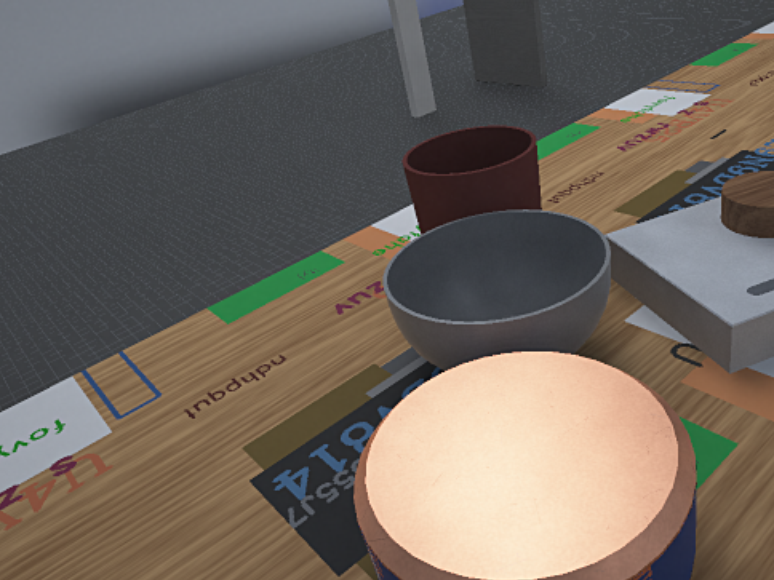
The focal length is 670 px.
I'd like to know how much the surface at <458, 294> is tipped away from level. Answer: 52 degrees
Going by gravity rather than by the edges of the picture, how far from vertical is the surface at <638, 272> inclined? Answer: 1 degree
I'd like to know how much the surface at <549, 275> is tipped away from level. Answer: 57 degrees
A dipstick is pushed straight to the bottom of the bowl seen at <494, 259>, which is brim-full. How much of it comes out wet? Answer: 0.04 meters
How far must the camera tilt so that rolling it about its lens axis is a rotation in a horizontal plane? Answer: 61 degrees
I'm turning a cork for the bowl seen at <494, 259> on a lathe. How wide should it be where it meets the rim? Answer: 0.08 meters
